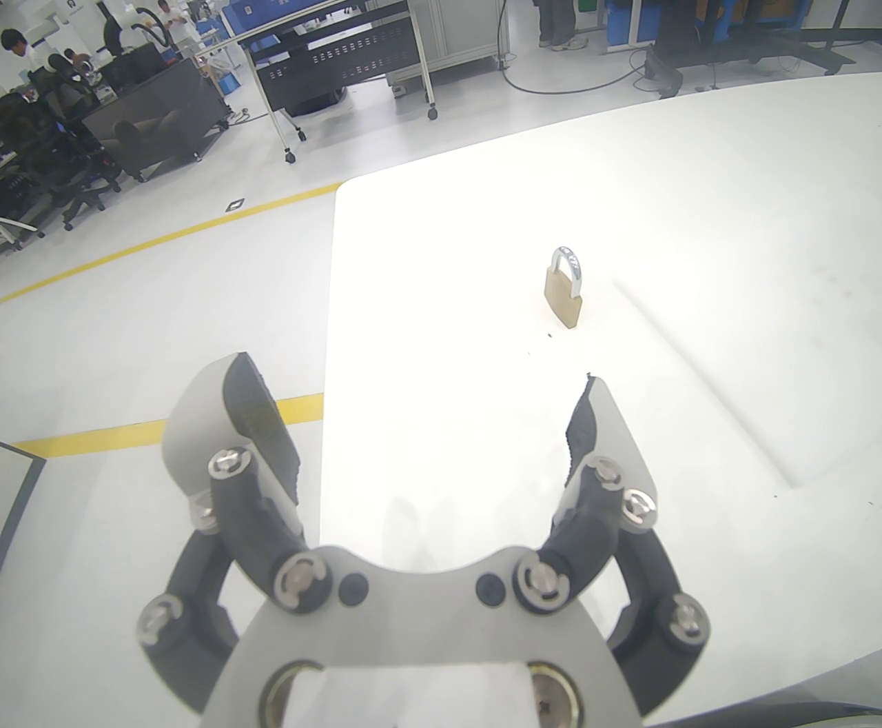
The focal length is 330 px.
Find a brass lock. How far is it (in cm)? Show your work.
Position in the image: (561, 291)
Endpoints: (562, 247), (563, 324)
Apparent size = √((563 − 562)² + (324 − 247)²) = 77 px
Actual size ≈ 6.4 cm
Depth = focal length × actual size ÷ apparent size = 330 × 6.4 ÷ 77 = 27.4 cm
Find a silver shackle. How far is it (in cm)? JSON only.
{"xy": [561, 251], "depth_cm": 24.9}
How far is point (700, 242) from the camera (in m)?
0.295
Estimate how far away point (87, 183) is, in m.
3.491
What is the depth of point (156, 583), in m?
1.018
